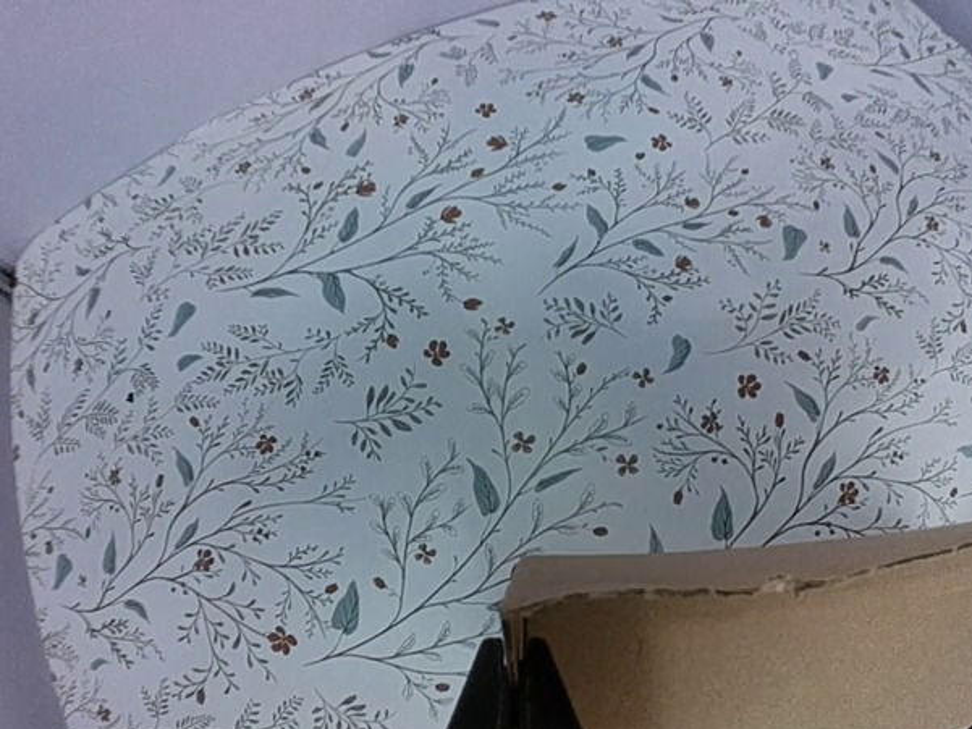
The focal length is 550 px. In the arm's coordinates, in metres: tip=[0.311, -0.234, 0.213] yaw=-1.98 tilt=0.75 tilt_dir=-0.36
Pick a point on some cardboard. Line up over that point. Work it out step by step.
Cardboard: at (793, 658)
Going straight down, the gripper lands at: (532, 591)
Offset right in the picture ≈ 0.070 m
Offset up in the picture ≈ -0.010 m
Picture right, in the arm's axes = (cos(yaw), sin(yaw)) = (cos(-1.98), sin(-1.98)) = (-0.398, -0.917)
Picture up, in the arm's axes = (-sin(yaw), cos(yaw)) = (0.917, -0.398)
Move = offset right × picture right + offset up × picture up = 0.070 × (-0.398, -0.917) + (-0.010) × (0.917, -0.398) = (-0.037, -0.060) m
Target = tip + move = (0.311, -0.234) + (-0.037, -0.060) = (0.274, -0.294) m
Distance to move = √((-0.037)² + (-0.060)²) = 0.070 m
Lined up to begin with (within 0.02 m)? 0.070 ≥ 0.02, so no
